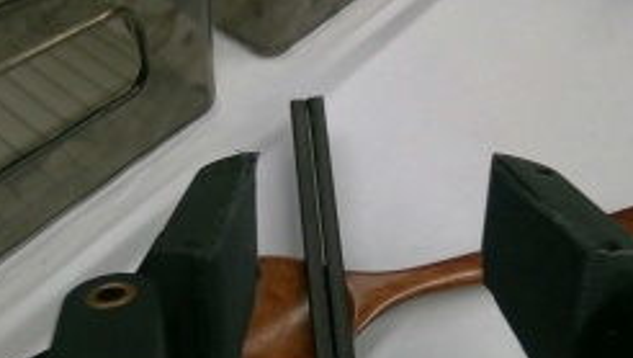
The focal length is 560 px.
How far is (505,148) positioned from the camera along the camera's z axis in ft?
0.738

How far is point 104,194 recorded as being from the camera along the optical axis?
0.198 meters

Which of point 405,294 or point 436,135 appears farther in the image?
point 436,135

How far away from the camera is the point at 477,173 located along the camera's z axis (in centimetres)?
21.6

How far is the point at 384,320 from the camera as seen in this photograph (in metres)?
0.176

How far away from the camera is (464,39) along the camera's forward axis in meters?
0.267

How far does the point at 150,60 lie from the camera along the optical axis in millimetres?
181

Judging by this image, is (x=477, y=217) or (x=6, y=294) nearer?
(x=6, y=294)

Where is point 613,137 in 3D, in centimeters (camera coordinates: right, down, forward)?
(12.5, -1.7, 23.2)

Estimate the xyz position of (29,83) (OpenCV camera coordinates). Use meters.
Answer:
(-0.116, -0.038, 0.225)

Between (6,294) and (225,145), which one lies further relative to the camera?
(225,145)

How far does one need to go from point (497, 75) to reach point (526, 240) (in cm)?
18.3

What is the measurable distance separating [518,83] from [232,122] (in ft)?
0.423

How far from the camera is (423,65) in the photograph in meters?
0.253

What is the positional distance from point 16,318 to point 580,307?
159mm

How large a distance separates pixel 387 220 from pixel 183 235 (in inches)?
5.09

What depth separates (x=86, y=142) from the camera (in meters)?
0.178
